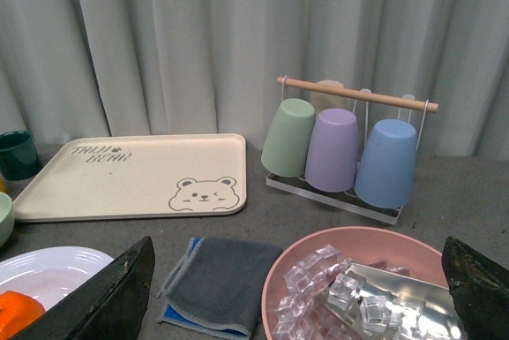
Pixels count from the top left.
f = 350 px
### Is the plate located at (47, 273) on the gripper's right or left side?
left

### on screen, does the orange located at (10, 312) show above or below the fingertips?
below

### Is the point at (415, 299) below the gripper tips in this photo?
yes

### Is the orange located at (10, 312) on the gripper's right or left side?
left

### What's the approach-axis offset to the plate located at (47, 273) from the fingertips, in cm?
22.9 cm

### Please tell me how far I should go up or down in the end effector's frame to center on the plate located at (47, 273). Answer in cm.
down by 25.9 cm

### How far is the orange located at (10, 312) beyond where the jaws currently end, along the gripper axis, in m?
0.144 m

